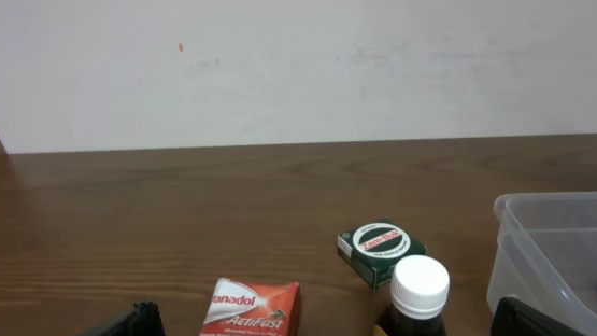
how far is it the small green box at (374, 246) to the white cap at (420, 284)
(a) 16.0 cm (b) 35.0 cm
(a) 16.0 cm
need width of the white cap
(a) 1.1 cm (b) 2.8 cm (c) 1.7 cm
(b) 2.8 cm
